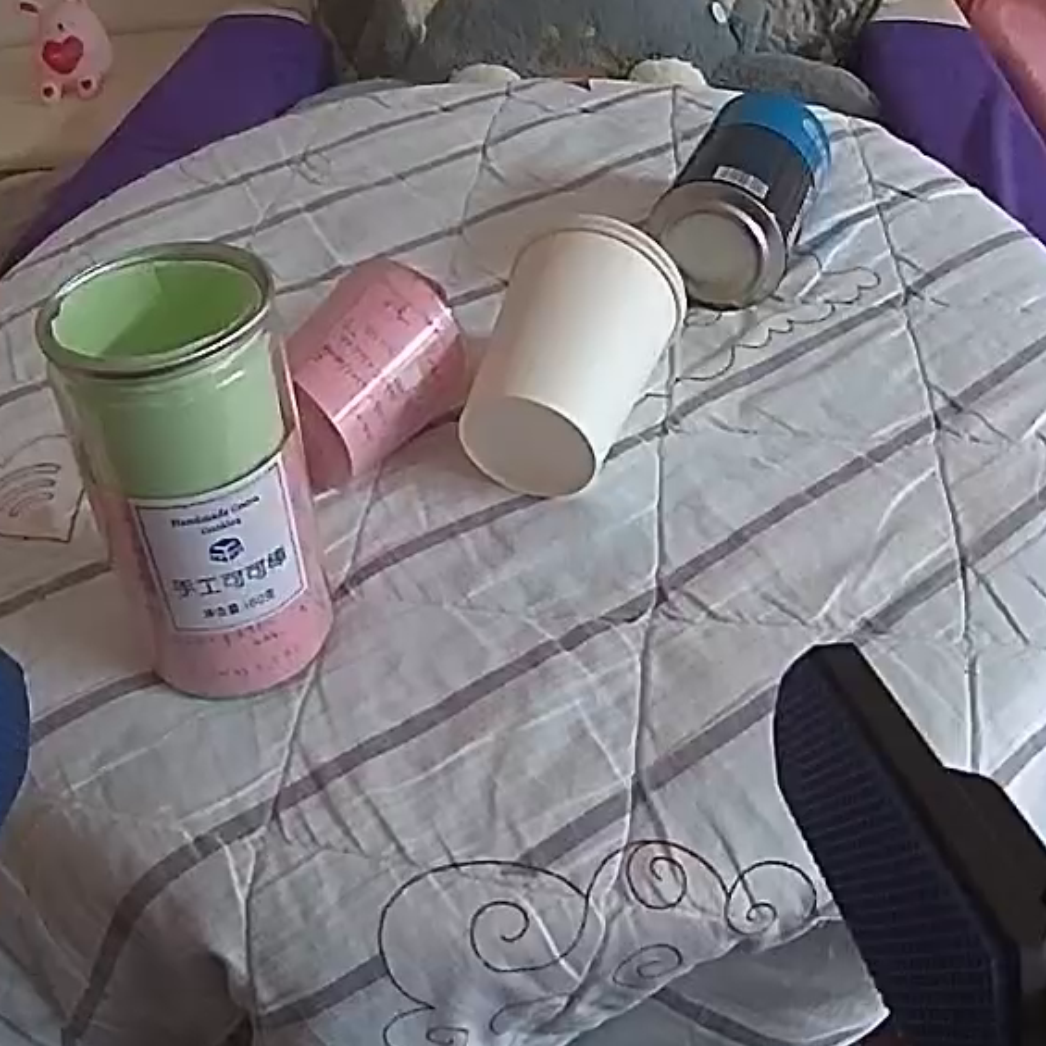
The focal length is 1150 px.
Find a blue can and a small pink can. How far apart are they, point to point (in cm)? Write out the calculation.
Blue can: at (741, 195), depth ≈ 47.0 cm
Small pink can: at (367, 369), depth ≈ 41.7 cm
Offset across the image ≈ 17.4 cm
Depth offset = 47.0 - 41.7 = 5.3 cm
Distance = sqrt(offset across the image^2 + depth offset^2) = sqrt(17.4^2 + 5.3^2) = 18.2 cm
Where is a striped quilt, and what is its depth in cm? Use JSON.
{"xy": [604, 665], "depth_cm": 34.9}
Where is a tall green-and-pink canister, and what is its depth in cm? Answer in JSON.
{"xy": [193, 476], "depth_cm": 30.8}
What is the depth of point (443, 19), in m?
1.19
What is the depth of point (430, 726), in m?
0.34
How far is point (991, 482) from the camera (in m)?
0.39
